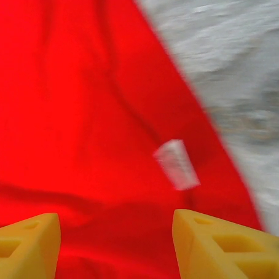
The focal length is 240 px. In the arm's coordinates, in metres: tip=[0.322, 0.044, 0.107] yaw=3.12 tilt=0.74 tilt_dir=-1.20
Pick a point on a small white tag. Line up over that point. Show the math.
Small white tag: pixel (177, 163)
Going straight down, the gripper lands at: (155, 205)
Error right in the image ≈ 0.018 m
Error up in the image ≈ 0.030 m
Image right, in the arm's axes = (cos(yaw), sin(yaw)) = (cos(3.12), sin(3.12)) = (-1.000, 0.022)
Image up, in the arm's axes = (-sin(yaw), cos(yaw)) = (-0.022, -1.000)
Move = error right × image right + error up × image up = 0.018 × (-1.000, 0.022) + 0.030 × (-0.022, -1.000) = (-0.019, -0.030) m
New position = tip + move = (0.322, 0.044) + (-0.019, -0.030) = (0.303, 0.014) m
Distance to move = √((-0.019)² + (-0.030)²) = 0.036 m
Lined up before the move (within 0.02 m)? 0.036 ≥ 0.02, so no
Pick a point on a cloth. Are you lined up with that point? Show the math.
Cloth: pixel (39, 107)
Going straight down, the gripper lands at: (155, 205)
Error right in the image ≈ -0.101 m
Error up in the image ≈ 0.087 m
Image right, in the arm's axes = (cos(yaw), sin(yaw)) = (cos(3.12), sin(3.12)) = (-1.000, 0.022)
Image up, in the arm's axes = (-sin(yaw), cos(yaw)) = (-0.022, -1.000)
Move = error right × image right + error up × image up = -0.101 × (-1.000, 0.022) + 0.087 × (-0.022, -1.000) = (0.099, -0.089) m
New position = tip + move = (0.322, 0.044) + (0.099, -0.089) = (0.421, -0.045) m
Distance to move = √(0.099² + (-0.089)²) = 0.133 m
Lined up (within 0.02 m)? 0.133 ≥ 0.02, so no
